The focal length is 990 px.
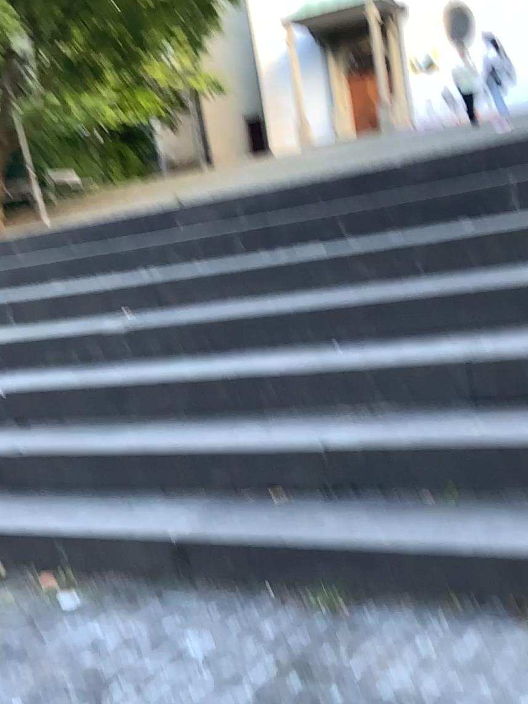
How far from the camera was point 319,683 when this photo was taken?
2.06m

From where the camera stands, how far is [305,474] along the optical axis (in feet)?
9.37

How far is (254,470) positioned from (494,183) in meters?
1.74

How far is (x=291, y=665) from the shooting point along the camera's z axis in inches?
85.8

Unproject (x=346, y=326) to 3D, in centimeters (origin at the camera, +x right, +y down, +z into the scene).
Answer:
(29, -9, 349)

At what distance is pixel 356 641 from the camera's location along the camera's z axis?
2.24 metres

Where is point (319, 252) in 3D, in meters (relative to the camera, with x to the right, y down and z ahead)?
(0.23, -0.41, 4.11)

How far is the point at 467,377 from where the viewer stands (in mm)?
2902

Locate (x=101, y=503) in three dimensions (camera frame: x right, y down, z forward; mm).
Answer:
(-527, 490, 3212)

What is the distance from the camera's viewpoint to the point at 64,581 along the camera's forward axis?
9.86 feet

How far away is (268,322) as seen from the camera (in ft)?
12.4

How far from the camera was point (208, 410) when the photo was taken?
3.42 metres

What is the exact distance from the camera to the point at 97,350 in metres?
4.23
